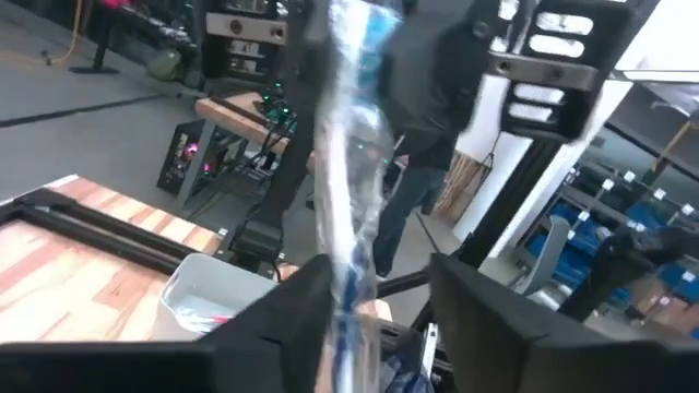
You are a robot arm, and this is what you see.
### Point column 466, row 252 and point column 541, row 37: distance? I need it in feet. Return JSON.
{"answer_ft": 1.7}

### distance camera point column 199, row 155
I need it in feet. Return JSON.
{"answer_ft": 6.3}

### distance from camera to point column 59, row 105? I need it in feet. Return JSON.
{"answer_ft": 9.1}

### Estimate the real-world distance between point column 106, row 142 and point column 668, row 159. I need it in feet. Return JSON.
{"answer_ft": 20.2}

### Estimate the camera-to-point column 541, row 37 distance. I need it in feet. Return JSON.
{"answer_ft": 0.5}

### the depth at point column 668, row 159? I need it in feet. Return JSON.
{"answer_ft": 14.6}

